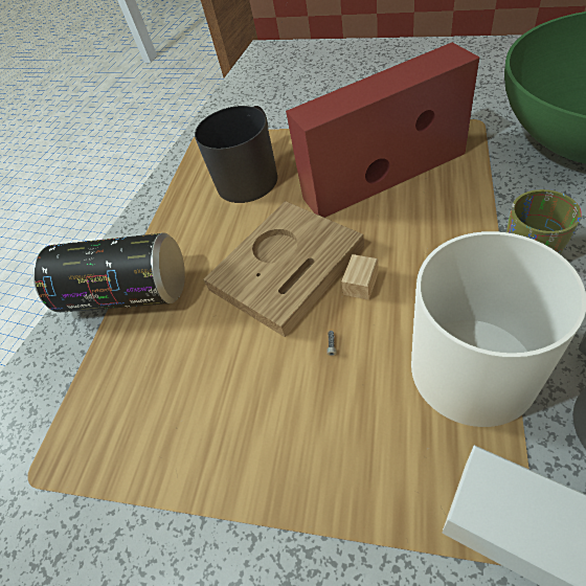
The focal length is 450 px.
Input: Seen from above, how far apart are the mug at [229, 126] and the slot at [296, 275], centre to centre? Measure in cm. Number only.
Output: 17.8
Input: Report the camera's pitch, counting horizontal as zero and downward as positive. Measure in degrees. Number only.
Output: 51
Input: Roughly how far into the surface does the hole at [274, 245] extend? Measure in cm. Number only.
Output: 0.8
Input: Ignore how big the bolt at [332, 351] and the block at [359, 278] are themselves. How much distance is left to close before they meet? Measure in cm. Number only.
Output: 4.1
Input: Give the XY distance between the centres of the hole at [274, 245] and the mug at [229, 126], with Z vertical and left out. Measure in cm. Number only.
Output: 13.2
